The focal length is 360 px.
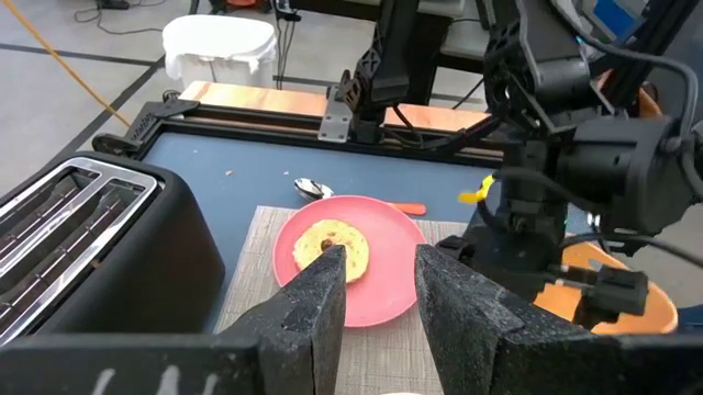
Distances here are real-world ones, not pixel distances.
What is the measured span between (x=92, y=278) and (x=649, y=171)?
0.378 meters

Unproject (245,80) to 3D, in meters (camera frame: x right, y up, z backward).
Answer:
(-0.458, 0.505, -1.492)

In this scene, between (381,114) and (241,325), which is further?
(381,114)

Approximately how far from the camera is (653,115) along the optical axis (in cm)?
96.7

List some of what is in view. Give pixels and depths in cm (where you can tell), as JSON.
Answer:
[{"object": "bread", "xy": [335, 240]}, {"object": "plate", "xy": [374, 296], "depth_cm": 43.8}]

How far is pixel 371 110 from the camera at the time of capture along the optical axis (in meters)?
0.603

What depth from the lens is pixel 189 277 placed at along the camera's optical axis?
0.347 metres

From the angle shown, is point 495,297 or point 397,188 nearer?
point 495,297

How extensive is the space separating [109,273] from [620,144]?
0.368 m

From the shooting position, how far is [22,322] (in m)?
0.222

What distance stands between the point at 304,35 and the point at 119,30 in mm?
1470

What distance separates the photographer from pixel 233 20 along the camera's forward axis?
4.951ft

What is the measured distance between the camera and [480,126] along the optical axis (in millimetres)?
608

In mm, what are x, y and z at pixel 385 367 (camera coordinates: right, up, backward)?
(34, -183, -389)

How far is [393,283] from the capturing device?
0.451 meters

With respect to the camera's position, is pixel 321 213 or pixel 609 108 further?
pixel 321 213

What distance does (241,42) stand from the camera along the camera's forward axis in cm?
141.6

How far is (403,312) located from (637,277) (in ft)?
0.731
